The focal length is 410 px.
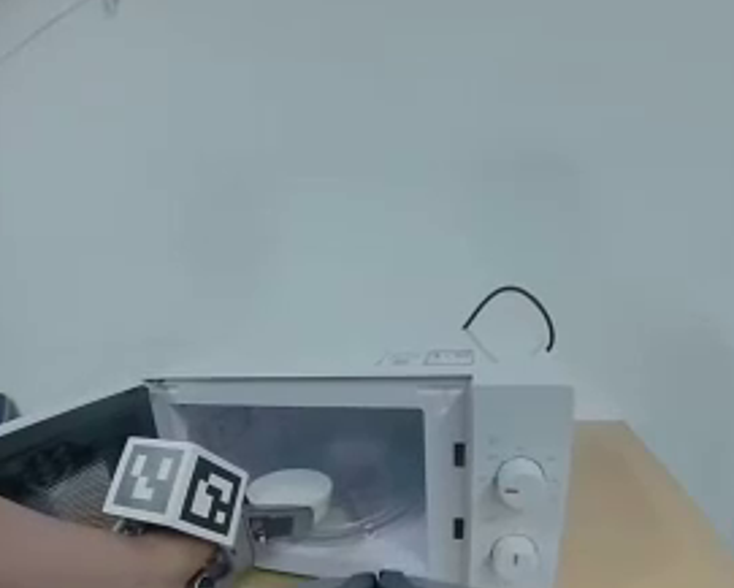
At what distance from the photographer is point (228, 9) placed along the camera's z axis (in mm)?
926

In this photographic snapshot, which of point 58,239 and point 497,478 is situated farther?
point 58,239

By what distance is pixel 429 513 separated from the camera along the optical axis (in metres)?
0.34

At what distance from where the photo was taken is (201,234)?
973 mm

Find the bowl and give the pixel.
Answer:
(288, 483)

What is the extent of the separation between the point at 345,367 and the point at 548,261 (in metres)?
0.59

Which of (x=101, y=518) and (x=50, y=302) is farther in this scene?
(x=50, y=302)

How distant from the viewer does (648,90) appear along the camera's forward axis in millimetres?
724

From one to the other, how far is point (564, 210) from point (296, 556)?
2.533 feet

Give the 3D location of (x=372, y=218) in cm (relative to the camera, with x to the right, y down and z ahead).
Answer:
(1.1, -16.2, 87.5)

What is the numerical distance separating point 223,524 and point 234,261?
0.75 meters

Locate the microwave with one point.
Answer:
[410,467]

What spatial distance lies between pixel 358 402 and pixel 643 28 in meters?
0.97

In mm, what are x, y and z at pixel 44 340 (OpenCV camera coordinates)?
(-1059, 115, 1150)

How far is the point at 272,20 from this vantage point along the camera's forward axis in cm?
90.1

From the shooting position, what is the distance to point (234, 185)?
3.098ft

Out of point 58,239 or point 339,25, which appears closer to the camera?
point 339,25

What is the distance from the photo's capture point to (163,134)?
3.230 ft

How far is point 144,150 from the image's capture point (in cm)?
100.2
